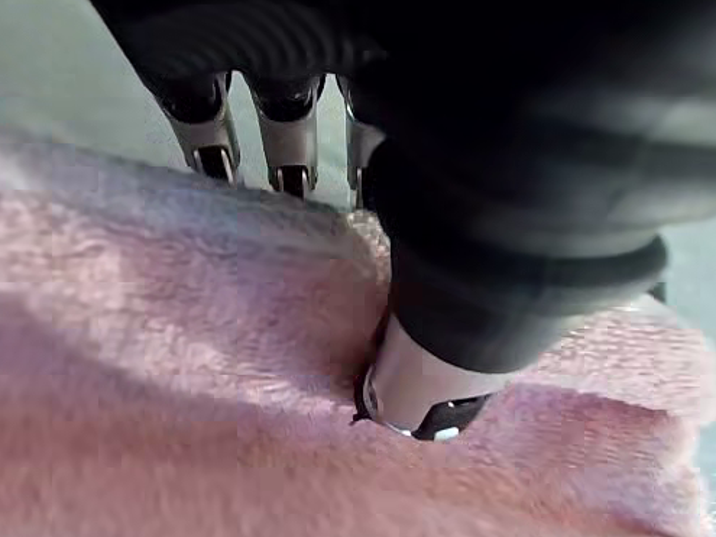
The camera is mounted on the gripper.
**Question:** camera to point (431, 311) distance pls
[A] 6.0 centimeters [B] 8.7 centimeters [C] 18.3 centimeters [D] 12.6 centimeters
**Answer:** [B]

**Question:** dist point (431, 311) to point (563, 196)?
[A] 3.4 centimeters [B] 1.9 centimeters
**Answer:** [A]

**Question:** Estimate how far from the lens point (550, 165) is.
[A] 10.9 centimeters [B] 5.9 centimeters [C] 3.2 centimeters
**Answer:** [B]

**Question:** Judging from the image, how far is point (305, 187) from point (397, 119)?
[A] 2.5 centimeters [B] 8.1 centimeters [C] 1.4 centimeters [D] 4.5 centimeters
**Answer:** [B]

